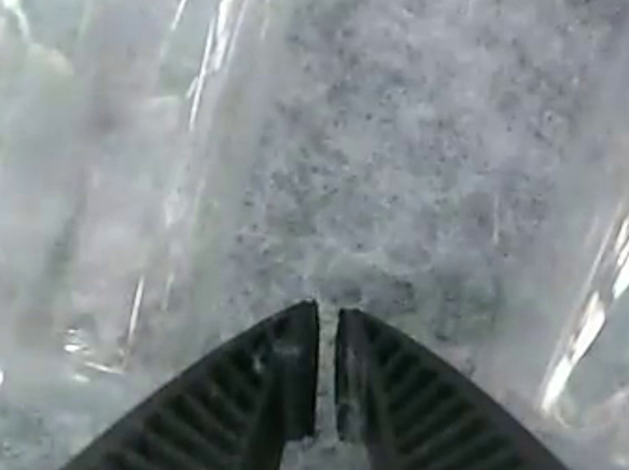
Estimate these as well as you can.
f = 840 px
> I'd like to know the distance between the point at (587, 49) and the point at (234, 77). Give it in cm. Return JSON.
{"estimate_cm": 6.9}
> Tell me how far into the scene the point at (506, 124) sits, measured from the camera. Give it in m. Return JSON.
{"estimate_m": 0.158}
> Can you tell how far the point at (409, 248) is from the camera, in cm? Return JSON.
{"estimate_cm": 15.6}
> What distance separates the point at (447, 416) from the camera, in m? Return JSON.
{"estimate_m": 0.107}
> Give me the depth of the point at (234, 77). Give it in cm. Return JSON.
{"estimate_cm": 15.4}
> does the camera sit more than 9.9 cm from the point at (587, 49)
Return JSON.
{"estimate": true}
